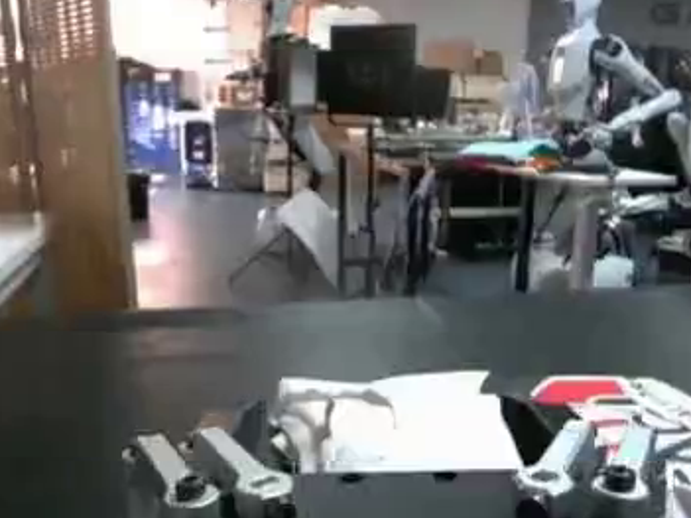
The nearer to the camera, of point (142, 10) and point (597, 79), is point (597, 79).
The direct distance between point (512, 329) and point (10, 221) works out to 0.90 m.
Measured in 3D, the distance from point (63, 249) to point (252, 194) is 5.29 m.
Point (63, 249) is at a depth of 1.15 m.
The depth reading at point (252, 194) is 6.38 m.
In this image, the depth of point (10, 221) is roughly 1.12 m.
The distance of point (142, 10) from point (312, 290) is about 4.29 m.
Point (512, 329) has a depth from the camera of 0.62 m.
